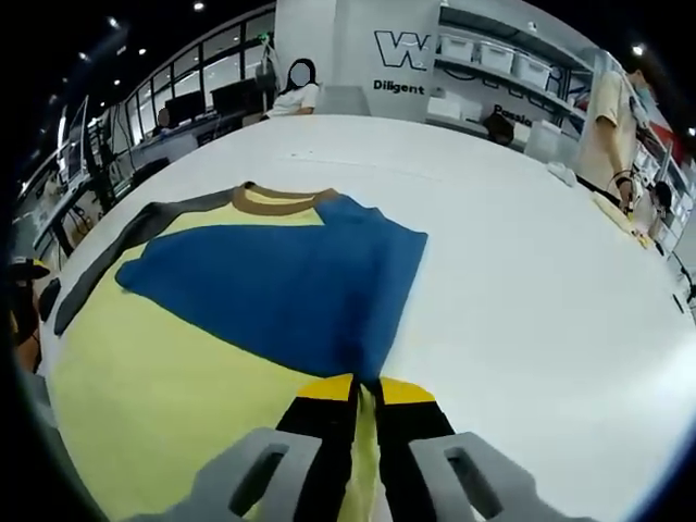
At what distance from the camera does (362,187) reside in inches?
11.09

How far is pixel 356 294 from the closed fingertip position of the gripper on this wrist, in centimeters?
4.8

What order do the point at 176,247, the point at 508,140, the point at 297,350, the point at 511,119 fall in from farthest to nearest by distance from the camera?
the point at 511,119
the point at 508,140
the point at 176,247
the point at 297,350

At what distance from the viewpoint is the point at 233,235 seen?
191 mm

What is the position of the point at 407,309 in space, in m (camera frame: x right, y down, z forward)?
(0.032, 0.026, 0.155)

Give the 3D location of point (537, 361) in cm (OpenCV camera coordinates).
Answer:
(13.1, 6.7, 12.2)

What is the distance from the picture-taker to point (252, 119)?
5.722 ft

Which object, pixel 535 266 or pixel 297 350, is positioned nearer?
pixel 297 350

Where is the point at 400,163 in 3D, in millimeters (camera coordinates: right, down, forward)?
(68, -185, 357)

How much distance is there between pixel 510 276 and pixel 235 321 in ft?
0.757

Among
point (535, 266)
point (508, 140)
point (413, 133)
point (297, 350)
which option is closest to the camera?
point (297, 350)

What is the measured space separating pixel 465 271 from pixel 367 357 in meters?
0.120

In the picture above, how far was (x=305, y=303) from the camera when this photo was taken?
145 millimetres

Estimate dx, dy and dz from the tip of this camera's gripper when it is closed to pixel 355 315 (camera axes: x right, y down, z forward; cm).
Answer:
(-1.5, -2.9, 0.9)

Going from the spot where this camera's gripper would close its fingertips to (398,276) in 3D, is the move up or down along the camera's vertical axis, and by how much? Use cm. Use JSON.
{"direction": "up", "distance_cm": 5.2}

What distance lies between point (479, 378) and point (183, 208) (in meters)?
0.370

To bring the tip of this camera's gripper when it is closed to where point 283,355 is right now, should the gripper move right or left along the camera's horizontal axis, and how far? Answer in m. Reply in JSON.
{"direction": "left", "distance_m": 0.057}

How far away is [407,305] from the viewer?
0.519 feet

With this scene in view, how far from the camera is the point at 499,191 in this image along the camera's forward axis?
319 mm

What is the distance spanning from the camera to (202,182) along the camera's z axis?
31.7 cm

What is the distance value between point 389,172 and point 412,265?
0.209 meters

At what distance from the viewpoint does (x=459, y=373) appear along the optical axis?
0.122 metres

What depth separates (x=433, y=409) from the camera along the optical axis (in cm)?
7.5

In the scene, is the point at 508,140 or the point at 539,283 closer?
the point at 539,283

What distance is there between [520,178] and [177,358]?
24.77 inches

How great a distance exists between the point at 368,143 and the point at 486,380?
0.486 m

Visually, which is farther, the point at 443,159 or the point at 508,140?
the point at 508,140
